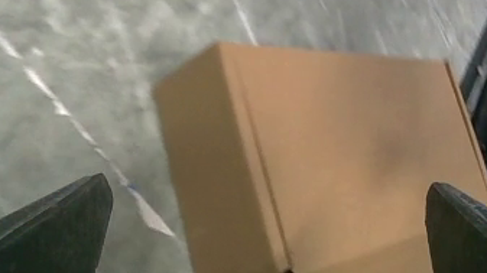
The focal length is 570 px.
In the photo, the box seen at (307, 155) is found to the right of the gripper.
